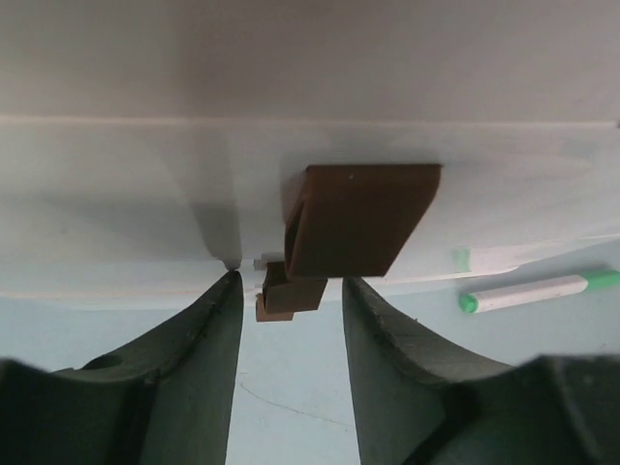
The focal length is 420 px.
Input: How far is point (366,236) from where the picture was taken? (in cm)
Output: 8.0
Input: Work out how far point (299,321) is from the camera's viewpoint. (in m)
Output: 0.264
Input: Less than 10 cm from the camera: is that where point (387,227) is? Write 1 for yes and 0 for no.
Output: 1
